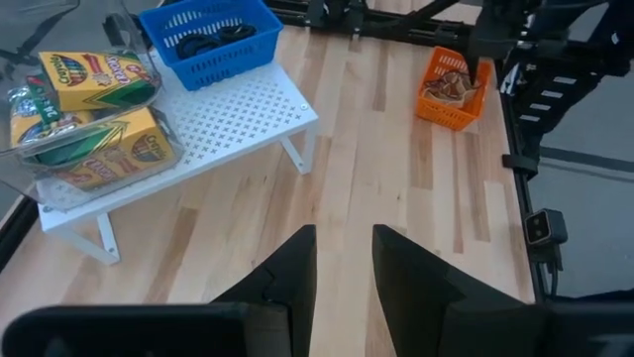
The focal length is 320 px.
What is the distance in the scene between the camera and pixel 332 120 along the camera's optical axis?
0.59 m

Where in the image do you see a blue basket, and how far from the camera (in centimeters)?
(203, 55), 37.7 centimeters

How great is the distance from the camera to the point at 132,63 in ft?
1.28

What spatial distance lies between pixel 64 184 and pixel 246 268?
23.4 centimetres

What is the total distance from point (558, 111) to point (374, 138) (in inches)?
22.25

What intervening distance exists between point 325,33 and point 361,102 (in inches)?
8.55

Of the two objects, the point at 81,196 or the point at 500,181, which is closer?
the point at 81,196

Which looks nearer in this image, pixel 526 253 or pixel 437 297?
pixel 437 297

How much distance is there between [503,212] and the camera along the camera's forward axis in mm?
516

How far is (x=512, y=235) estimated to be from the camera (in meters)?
0.50

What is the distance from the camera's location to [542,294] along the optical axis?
0.45 meters

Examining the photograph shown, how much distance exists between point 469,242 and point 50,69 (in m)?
0.57

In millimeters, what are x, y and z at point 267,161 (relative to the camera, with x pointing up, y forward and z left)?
(34, 539, 86)

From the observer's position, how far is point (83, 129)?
0.26 m

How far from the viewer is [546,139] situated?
171.5cm

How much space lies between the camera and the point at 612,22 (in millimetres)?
683

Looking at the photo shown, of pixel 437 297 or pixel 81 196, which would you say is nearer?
pixel 437 297

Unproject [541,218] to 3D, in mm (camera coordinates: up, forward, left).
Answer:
(-55, 466, -326)
